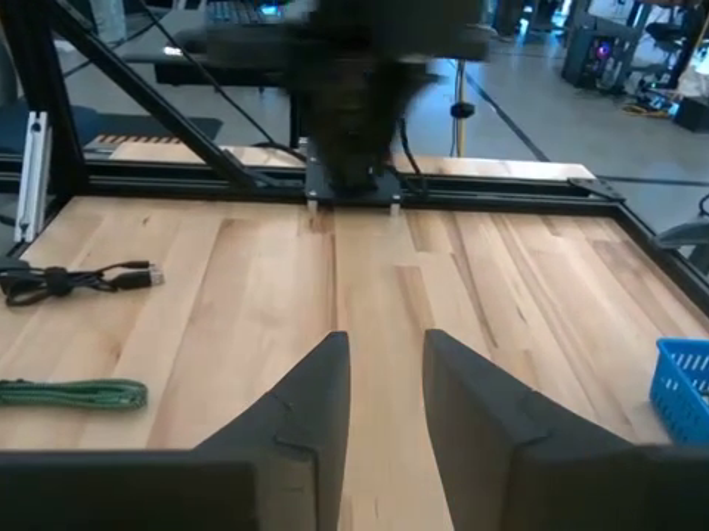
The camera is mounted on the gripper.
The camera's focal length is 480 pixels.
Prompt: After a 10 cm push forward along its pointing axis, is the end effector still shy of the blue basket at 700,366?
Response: Yes.

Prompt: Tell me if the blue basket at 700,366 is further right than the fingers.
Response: Yes.

